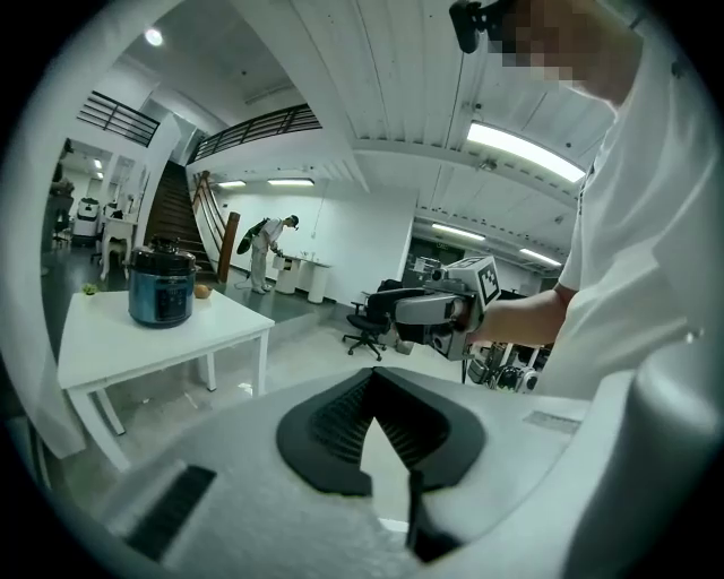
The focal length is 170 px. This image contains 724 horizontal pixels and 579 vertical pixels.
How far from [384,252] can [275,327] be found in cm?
234.3

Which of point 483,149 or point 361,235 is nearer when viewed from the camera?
point 483,149

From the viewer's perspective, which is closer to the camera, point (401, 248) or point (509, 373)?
point (509, 373)

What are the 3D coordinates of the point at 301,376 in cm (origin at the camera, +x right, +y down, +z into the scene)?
(-65.2, 89.5, 152.1)

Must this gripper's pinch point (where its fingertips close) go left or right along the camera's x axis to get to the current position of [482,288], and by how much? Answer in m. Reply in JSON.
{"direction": "right", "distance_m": 0.149}

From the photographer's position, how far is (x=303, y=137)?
2247mm

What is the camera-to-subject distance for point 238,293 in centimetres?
242.9

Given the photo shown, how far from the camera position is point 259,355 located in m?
0.731

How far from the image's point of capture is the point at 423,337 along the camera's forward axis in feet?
0.786

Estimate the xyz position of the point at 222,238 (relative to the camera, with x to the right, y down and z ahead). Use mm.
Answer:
(-2722, -907, 2584)

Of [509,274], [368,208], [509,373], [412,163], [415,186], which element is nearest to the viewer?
[509,373]

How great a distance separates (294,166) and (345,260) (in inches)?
91.64

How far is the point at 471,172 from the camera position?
1.998 metres

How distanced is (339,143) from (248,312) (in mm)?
2342

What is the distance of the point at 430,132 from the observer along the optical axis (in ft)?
5.144

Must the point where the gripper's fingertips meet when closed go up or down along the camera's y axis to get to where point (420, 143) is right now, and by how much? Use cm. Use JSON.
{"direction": "up", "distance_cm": 194.5}

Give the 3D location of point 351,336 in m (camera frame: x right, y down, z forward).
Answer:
(-0.243, 0.771, 2.544)

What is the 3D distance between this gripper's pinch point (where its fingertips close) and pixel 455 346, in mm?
170

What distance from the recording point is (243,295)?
240.7cm

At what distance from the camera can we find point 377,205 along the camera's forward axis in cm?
328.7

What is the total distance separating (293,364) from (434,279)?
186.5 cm

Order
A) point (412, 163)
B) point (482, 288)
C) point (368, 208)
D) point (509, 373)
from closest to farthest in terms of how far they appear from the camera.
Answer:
point (482, 288), point (509, 373), point (412, 163), point (368, 208)

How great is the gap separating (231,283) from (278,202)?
2.258 metres

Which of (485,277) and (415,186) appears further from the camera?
(415,186)

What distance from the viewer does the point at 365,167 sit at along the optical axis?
2614mm

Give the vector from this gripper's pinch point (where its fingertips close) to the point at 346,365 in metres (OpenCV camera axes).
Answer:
(-0.252, 0.904, 1.819)

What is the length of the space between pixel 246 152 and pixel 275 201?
1369 millimetres
